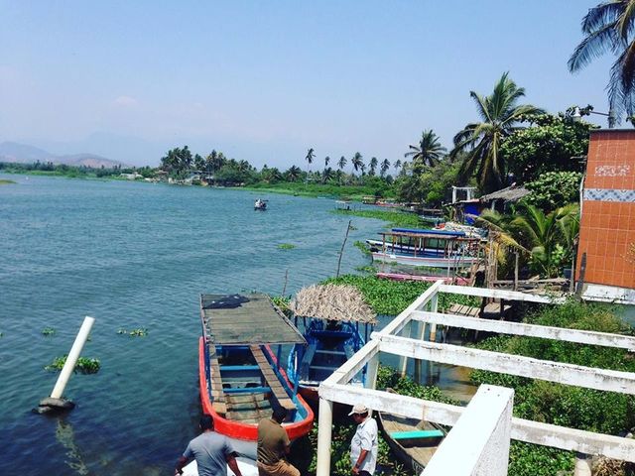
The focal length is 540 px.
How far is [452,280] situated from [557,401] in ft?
47.9

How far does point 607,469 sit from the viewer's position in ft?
25.9

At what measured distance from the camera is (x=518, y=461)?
372 inches

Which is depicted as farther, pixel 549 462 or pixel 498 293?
pixel 498 293

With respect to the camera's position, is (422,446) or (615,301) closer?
(422,446)

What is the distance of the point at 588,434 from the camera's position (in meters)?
6.10

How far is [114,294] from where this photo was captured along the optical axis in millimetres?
25656

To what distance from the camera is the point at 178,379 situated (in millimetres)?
16078

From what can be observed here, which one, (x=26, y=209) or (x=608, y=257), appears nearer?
(x=608, y=257)

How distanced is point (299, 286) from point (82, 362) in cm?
1438

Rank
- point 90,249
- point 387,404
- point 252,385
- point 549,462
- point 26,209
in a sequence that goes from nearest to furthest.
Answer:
point 387,404 → point 549,462 → point 252,385 → point 90,249 → point 26,209

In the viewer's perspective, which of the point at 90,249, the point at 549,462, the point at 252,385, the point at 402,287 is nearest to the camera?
the point at 549,462

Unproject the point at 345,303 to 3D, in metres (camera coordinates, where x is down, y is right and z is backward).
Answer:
(1.70, 0.73, -13.76)

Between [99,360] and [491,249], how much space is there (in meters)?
14.0

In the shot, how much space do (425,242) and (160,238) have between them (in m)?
22.4

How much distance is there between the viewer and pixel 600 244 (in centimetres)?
1505

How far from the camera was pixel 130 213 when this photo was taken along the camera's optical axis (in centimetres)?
6531

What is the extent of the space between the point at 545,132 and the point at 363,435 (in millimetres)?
22744

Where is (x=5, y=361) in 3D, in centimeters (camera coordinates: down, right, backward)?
(382, -964, -1655)

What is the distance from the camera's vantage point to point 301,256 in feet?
130

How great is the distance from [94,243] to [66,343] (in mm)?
23581

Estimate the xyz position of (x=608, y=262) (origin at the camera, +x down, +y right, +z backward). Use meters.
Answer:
(0.68, 8.12, -14.94)

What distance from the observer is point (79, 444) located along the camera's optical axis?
39.9 feet
